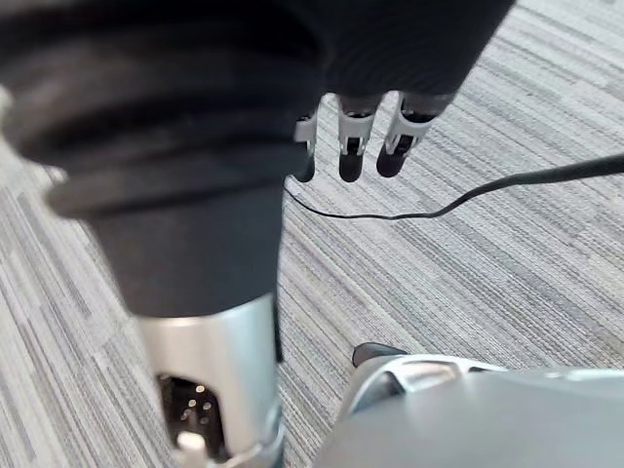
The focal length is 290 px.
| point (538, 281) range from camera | 22.0 inches |
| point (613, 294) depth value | 20.5 inches |
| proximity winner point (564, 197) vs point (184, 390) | point (184, 390) |
